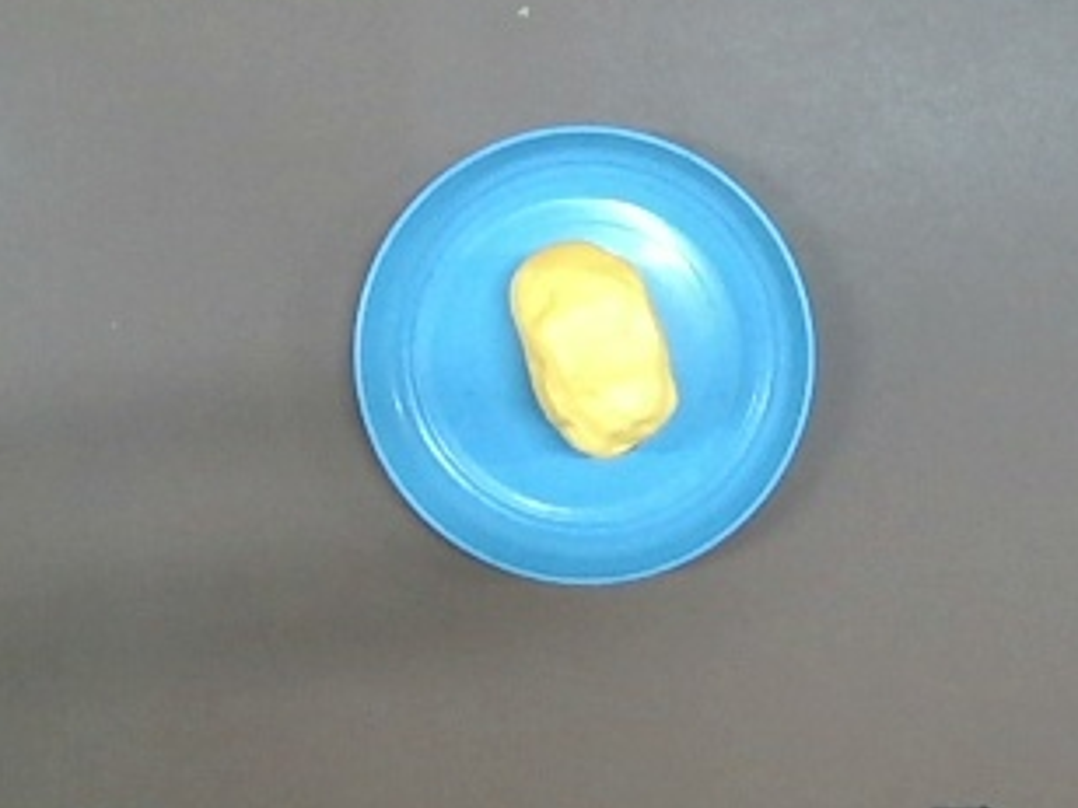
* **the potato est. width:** 58 mm.
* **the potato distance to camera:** 548 mm.
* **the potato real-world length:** 90 mm.
